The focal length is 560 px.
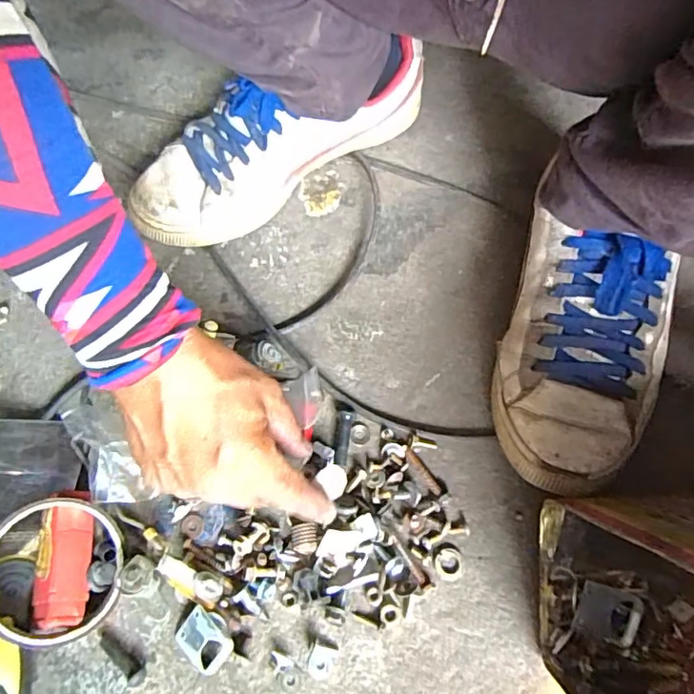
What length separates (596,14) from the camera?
0.254 metres

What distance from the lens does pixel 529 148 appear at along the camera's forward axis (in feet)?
1.734

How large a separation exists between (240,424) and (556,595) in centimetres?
21.5

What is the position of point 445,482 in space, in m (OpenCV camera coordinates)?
(0.068, 0.096, 0.385)

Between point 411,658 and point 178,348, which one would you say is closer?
point 178,348

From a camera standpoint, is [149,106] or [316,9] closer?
[316,9]

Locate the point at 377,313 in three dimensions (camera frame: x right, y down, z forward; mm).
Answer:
(24, -25, 450)

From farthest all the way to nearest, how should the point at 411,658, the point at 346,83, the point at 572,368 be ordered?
the point at 346,83
the point at 572,368
the point at 411,658

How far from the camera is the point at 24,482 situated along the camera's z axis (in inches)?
14.75

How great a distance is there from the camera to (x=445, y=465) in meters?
0.390

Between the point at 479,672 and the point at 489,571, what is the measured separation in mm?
60

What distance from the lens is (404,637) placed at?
0.340m

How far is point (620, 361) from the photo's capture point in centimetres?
37.0

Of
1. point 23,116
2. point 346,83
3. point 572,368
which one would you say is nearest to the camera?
point 23,116

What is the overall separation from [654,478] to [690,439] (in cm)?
4.0

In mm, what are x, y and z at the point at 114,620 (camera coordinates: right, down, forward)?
(-150, 177, 344)

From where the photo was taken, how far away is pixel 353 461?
39.3 cm

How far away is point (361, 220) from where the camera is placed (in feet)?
1.605

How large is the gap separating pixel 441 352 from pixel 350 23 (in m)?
0.242

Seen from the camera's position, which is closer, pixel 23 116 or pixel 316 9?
pixel 23 116

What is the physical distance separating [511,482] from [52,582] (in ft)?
1.002

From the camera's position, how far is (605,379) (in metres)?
0.367

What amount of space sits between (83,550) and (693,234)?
391mm
